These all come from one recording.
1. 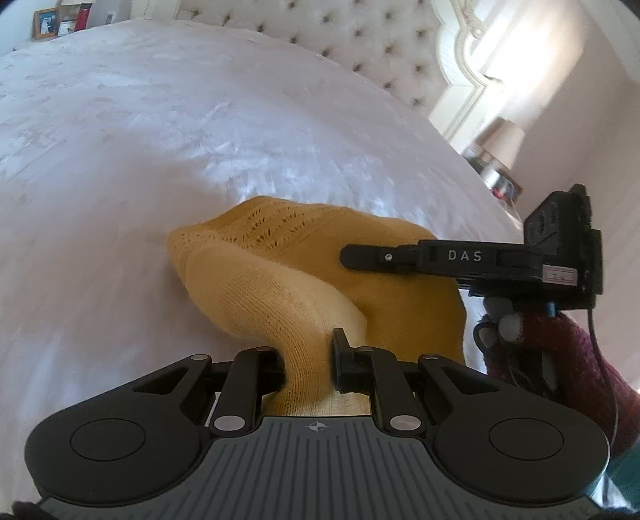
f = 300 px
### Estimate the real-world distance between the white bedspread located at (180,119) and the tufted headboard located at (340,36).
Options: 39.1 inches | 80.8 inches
39.1 inches

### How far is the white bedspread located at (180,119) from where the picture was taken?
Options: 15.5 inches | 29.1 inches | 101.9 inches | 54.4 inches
15.5 inches

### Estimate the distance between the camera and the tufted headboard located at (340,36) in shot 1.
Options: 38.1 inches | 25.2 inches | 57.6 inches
38.1 inches

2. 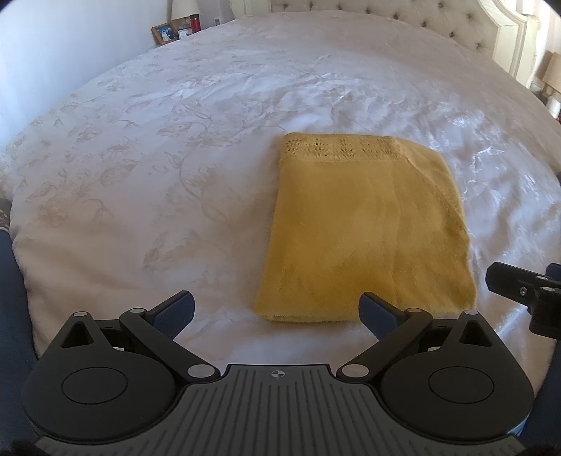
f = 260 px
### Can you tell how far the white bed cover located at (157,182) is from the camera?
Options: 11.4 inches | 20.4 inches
11.4 inches

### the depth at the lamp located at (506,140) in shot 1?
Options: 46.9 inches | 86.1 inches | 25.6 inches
46.9 inches

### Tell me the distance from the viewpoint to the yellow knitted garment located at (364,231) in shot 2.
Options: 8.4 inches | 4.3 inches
8.4 inches

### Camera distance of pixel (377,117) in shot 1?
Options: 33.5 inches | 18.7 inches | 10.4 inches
33.5 inches

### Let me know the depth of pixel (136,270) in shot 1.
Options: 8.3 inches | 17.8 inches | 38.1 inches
8.3 inches

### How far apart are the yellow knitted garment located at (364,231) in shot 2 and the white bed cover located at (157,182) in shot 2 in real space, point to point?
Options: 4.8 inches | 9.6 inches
9.6 inches

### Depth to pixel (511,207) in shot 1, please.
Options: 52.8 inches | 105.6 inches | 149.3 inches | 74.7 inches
52.8 inches

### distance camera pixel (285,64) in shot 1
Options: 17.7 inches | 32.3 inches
32.3 inches

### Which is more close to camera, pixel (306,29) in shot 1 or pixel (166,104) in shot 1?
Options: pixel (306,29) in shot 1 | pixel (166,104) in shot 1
pixel (166,104) in shot 1

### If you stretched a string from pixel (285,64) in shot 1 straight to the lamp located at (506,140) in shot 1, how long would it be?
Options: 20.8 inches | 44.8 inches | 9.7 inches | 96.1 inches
44.8 inches

